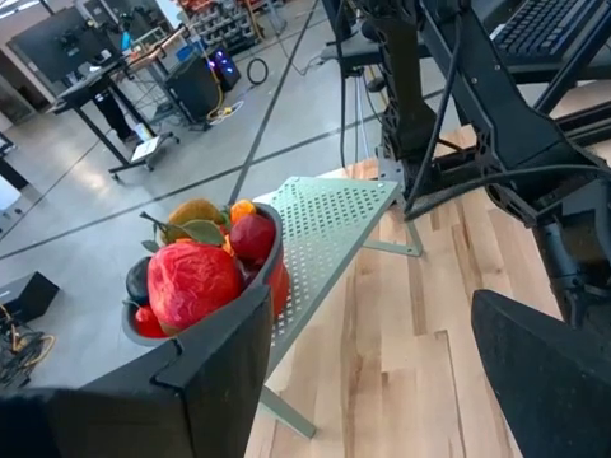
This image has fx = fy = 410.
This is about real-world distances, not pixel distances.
distance between the spot at pixel (161, 126) and the spot at pixel (164, 350) - 537 centimetres.
the spot at pixel (239, 127) distance to camera - 407 centimetres.
Euclidean distance the spot at pixel (0, 300) to the spot at pixel (239, 127) - 236 centimetres.
farther of the spot at pixel (65, 23) and the spot at pixel (600, 101) - The spot at pixel (65, 23).
depth to the spot at pixel (0, 300) - 304 centimetres.
the spot at pixel (545, 204) observed depth - 31 centimetres.
camera range to the spot at pixel (161, 126) - 502 centimetres.
distance from the spot at pixel (600, 101) to the spot at pixel (545, 204) - 50 centimetres.
